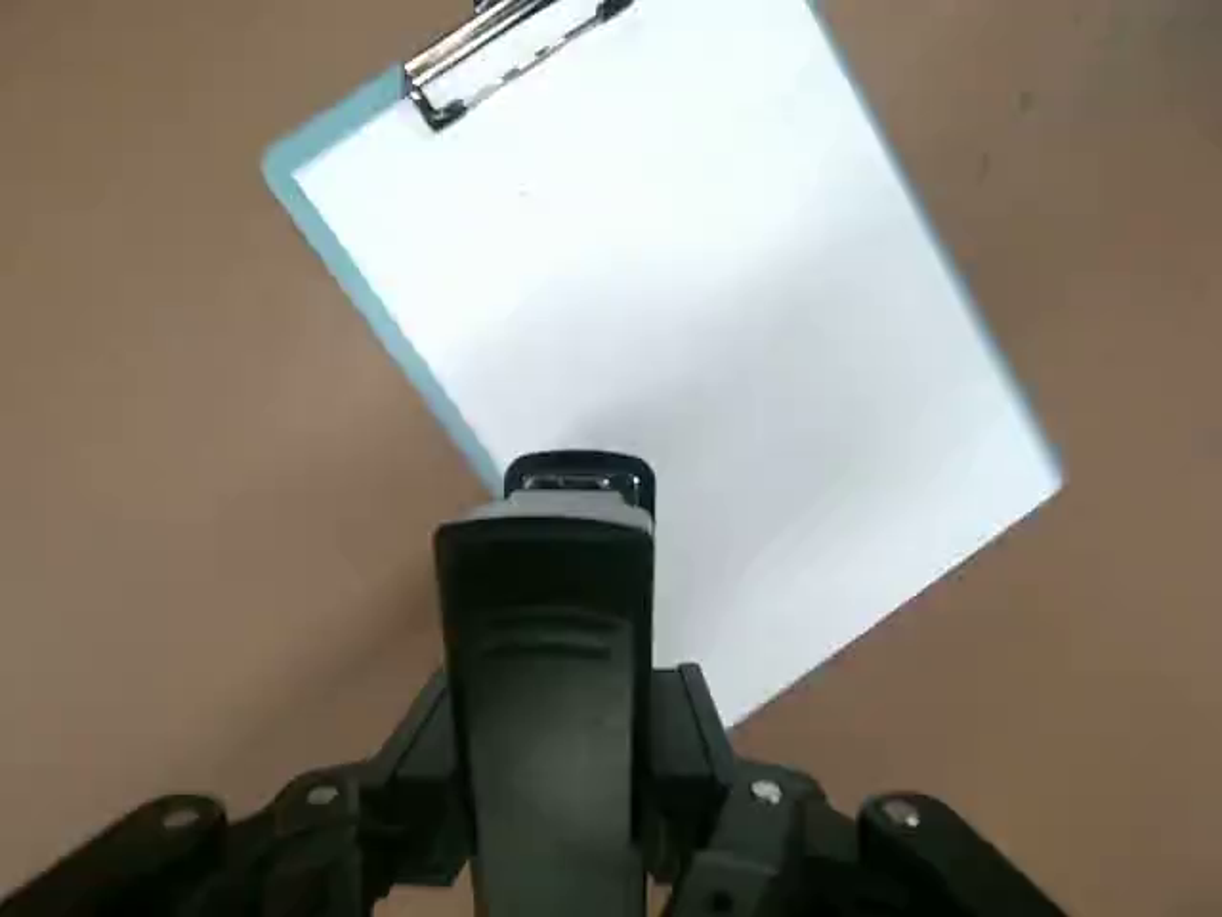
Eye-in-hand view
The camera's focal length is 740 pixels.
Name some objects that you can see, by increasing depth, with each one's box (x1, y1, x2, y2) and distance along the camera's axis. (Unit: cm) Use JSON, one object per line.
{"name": "blue clipboard", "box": [262, 65, 502, 493], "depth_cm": 28.0}
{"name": "white paper sheet", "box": [296, 0, 1060, 720], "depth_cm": 30.5}

